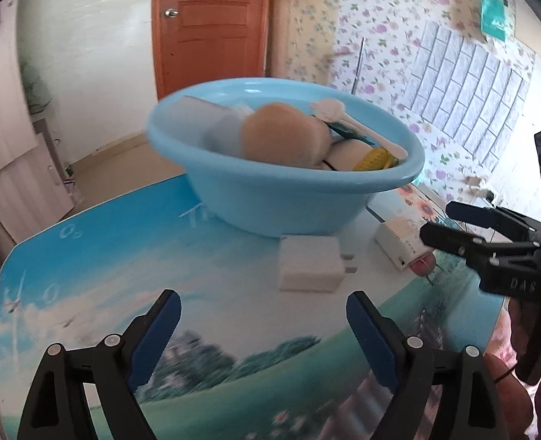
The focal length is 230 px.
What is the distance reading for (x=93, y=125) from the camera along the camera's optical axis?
1041mm

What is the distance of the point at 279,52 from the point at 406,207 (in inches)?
67.86

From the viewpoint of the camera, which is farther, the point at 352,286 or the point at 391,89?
the point at 391,89

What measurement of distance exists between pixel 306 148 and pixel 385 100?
140.4cm

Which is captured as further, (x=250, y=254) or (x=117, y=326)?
(x=250, y=254)

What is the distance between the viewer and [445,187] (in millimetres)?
1064

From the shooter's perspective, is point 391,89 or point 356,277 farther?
point 391,89

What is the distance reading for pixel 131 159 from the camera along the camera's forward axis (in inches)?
48.50

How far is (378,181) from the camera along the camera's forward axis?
4.49 inches

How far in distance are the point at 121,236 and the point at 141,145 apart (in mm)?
1483

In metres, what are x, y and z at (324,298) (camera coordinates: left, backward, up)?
(-0.041, -0.164, -0.059)

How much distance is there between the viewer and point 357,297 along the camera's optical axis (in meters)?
0.097

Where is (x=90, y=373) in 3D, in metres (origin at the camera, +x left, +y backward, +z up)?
(0.061, -0.047, -0.052)

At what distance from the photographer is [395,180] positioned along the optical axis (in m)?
0.118

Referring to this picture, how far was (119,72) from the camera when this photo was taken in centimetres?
95.3

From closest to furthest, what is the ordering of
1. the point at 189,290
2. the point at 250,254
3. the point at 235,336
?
1. the point at 235,336
2. the point at 189,290
3. the point at 250,254

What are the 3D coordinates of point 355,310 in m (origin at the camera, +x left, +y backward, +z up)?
(-0.040, -0.096, -0.041)

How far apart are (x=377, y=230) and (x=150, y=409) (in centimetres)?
23.5

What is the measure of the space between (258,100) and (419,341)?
0.995 feet

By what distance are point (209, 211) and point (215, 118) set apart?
0.376 feet

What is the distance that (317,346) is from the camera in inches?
5.39

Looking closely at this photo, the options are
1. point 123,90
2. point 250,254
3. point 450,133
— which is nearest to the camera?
point 250,254

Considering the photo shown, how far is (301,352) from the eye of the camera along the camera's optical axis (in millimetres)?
134
